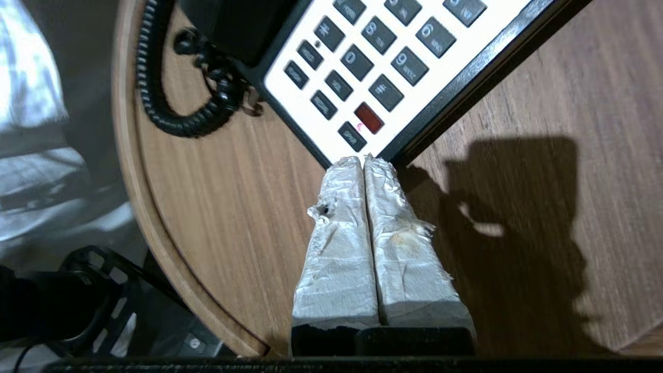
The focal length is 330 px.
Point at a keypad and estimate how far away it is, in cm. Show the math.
Pixel: (330, 34)
Edges: (319, 23), (339, 43)
Span in pixels = sqrt((339 - 319)^2 + (43 - 23)^2) = 28 px
True span: about 1.5 cm
Distance from the camera = focal length * true span / span in pixels = 330 * 1.5 / 28 = 17.7 cm
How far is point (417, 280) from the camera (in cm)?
7.8
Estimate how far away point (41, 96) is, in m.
0.385
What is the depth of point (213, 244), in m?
0.262
